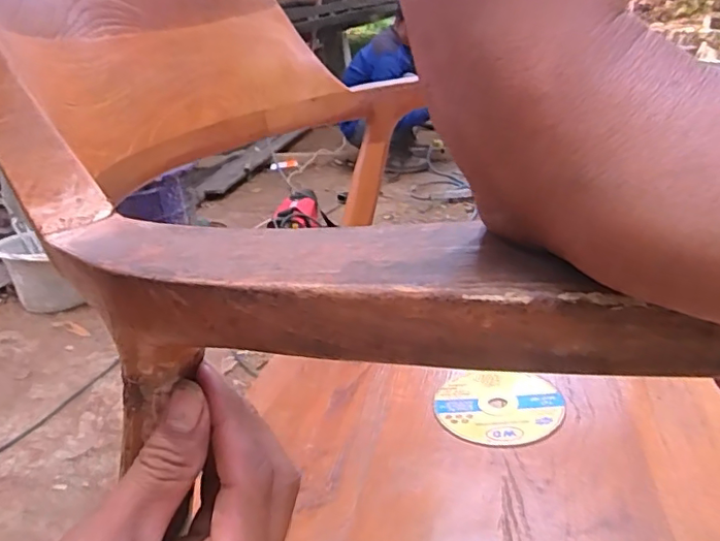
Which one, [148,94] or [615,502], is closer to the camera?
[615,502]

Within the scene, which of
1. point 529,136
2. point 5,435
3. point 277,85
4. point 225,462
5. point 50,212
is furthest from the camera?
point 5,435

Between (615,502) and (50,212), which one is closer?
(50,212)

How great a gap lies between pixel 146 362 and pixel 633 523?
0.301 meters

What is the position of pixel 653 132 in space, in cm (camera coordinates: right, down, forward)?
(5.5, -2.6, 10.8)

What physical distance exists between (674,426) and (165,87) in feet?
1.557

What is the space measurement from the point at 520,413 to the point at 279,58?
1.298 ft

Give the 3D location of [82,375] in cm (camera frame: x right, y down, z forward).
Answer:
(-68.1, 25.7, 142.0)

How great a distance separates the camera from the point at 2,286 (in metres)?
1.898

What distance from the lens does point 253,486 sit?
209mm

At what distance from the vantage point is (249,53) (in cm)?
54.4

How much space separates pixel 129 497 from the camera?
0.663ft

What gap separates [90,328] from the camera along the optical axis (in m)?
1.611

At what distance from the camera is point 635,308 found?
0.408 ft

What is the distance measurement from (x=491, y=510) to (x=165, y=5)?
1.506ft

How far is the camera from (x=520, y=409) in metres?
0.466

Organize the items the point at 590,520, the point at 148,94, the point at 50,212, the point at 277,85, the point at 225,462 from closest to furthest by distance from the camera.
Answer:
the point at 225,462, the point at 50,212, the point at 590,520, the point at 148,94, the point at 277,85

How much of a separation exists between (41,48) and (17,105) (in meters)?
0.127

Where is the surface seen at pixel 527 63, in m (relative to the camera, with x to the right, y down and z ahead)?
(0.034, -0.042, 0.117)

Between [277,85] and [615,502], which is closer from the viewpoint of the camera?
[615,502]

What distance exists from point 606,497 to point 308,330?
304mm

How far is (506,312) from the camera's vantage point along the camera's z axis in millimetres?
133

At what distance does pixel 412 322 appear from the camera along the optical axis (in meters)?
0.141
